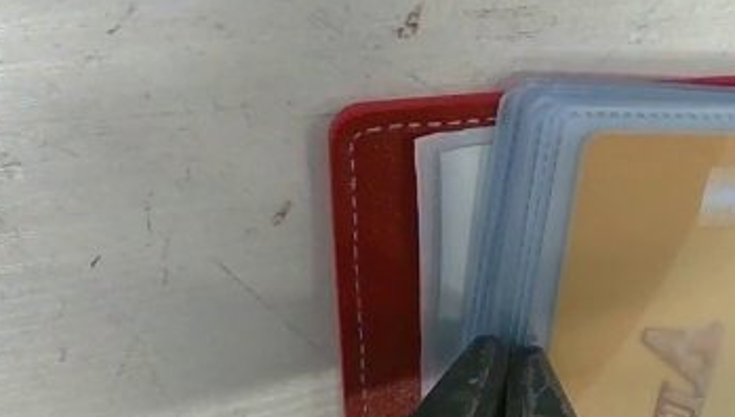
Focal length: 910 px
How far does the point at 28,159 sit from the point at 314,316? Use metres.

0.048 m or so.

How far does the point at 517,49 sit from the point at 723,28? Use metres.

0.035 m or so.

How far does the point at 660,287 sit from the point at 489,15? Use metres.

0.053 m or so.

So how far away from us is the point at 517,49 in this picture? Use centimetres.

Its depth is about 13.4 cm.

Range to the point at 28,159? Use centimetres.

Somewhere near 12.9 cm.

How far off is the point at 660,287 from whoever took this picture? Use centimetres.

I'd estimate 14.6 cm.

